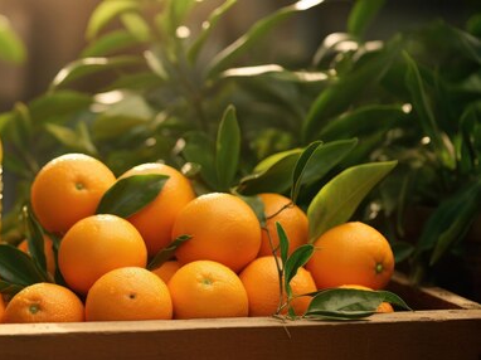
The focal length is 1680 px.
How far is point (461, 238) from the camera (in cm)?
148.4
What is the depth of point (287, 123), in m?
1.730
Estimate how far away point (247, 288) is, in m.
1.379
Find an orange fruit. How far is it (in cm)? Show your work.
Pixel: (160, 205)
Edges: (151, 254), (168, 166)
Apparent size = √((168 - 151)² + (254 - 166)²) = 90 px
Actual size ≈ 7.7 cm
Depth = focal length × actual size / apparent size = 1680 × 7.7 / 90 = 143.7 cm
